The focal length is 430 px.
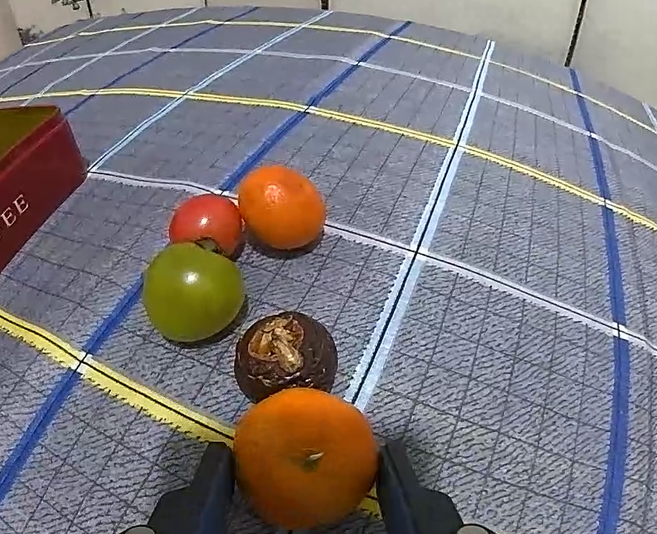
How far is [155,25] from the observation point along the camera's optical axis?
1.640 feet

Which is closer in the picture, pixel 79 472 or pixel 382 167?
pixel 79 472

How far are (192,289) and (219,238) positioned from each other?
0.116 ft

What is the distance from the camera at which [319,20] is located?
1.555 ft

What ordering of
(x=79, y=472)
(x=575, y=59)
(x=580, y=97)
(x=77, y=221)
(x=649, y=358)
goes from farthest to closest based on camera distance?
(x=575, y=59)
(x=580, y=97)
(x=77, y=221)
(x=649, y=358)
(x=79, y=472)

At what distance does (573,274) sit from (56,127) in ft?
0.937

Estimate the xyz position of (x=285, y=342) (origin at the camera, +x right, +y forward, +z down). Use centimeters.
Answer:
(-1.4, 13.4, 2.4)

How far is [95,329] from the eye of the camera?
0.525ft

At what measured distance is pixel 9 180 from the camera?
0.586 feet

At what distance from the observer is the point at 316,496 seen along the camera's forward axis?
95 millimetres

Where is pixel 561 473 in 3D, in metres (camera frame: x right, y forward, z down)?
(0.085, 0.125, 0.069)

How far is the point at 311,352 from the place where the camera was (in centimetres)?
13.4

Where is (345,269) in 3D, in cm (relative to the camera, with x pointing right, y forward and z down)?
(0.7, 18.5, 0.1)

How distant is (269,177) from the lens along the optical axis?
17.5 cm

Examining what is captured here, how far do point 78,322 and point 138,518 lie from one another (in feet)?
0.295

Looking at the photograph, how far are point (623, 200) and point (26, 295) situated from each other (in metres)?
0.360

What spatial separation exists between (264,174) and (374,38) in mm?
333

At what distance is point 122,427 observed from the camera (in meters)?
0.132

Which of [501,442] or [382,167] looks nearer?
[501,442]

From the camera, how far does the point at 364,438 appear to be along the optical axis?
10.4 cm

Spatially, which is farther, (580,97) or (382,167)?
(580,97)

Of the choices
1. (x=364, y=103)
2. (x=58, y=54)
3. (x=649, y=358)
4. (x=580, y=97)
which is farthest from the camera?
(x=58, y=54)

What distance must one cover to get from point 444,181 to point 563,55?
0.696 meters
